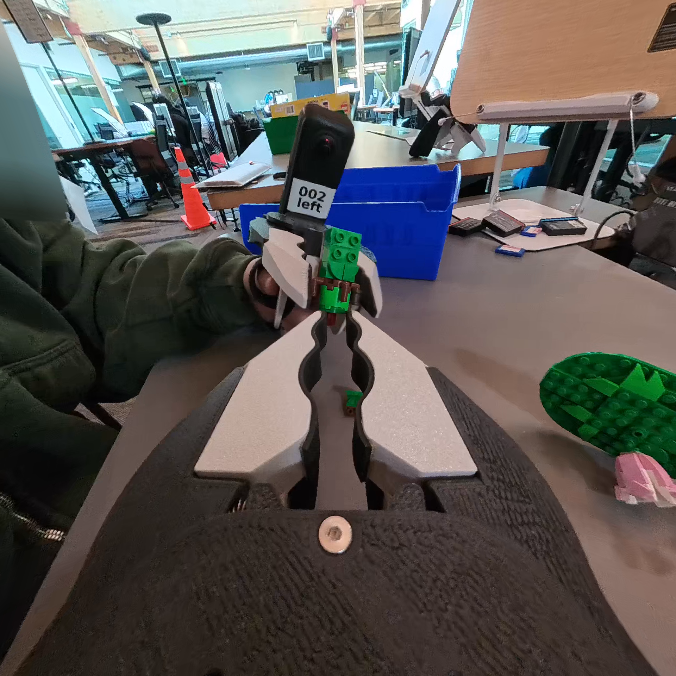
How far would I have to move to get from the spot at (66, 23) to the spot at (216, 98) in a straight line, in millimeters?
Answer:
5756 mm.
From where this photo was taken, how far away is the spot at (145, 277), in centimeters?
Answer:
28.8 cm.
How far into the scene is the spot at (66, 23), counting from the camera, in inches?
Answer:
166.6 in.
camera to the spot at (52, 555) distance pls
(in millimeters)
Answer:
194 mm.
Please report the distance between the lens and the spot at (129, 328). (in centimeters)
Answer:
29.1 cm.
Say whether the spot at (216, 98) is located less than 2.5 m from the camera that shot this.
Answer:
Yep.
